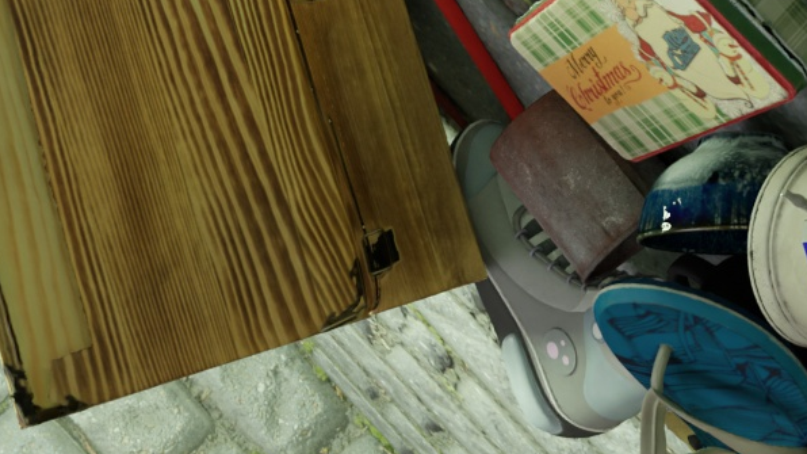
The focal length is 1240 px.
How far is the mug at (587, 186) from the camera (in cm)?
81.4
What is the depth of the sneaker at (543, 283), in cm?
90.3
